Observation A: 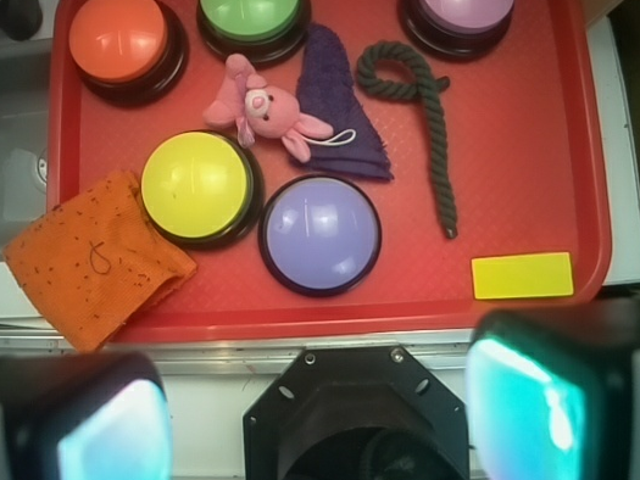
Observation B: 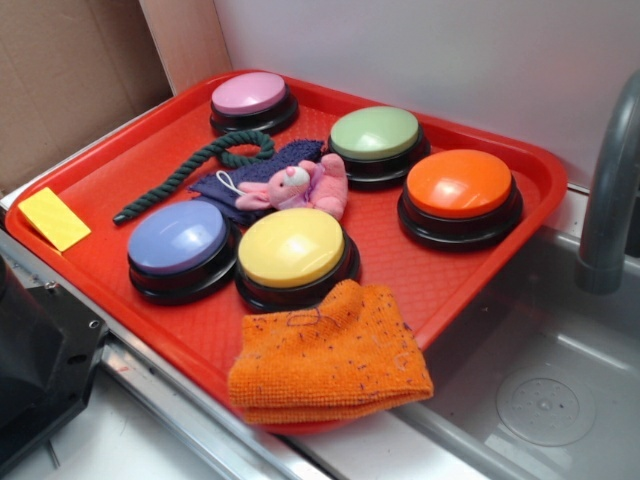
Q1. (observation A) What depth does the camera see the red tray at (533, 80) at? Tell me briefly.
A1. Somewhere near 30.6 cm.

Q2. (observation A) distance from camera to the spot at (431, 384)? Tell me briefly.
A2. Maybe 28.1 cm.

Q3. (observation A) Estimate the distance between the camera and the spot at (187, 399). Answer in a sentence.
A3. The depth is 29.1 cm.

